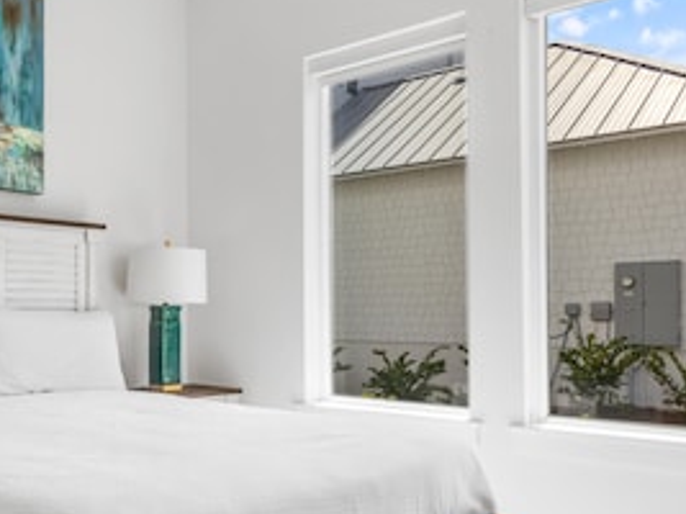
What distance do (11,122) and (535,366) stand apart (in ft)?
8.39

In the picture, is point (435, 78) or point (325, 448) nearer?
point (325, 448)

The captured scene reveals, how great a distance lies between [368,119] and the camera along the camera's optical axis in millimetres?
4104

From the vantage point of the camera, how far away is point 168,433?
228 cm

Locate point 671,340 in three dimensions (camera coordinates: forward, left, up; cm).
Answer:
(327, -121, -33)

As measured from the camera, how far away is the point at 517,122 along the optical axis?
3485 mm

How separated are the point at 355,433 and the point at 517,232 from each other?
1.39 metres

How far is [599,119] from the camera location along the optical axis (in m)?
3.48

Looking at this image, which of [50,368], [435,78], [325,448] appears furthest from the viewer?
[435,78]

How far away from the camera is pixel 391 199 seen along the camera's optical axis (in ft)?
13.2

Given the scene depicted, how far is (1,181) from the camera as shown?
11.4ft

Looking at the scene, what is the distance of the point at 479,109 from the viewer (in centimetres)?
359

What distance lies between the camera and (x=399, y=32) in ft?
12.6

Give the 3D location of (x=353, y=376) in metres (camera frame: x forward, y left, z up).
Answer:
(4.09, -0.03, -0.61)

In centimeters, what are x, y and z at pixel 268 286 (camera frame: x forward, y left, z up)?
(420, 41, -16)

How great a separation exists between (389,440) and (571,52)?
6.58 ft

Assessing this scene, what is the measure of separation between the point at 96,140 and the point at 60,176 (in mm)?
319

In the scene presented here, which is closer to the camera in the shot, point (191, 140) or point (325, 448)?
point (325, 448)

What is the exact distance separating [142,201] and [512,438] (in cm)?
224

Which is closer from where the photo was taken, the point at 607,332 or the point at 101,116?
the point at 607,332

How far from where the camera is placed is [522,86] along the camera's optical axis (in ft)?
11.5

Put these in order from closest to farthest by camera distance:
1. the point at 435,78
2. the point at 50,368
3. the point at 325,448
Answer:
1. the point at 325,448
2. the point at 50,368
3. the point at 435,78

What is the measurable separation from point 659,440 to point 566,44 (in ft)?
5.30
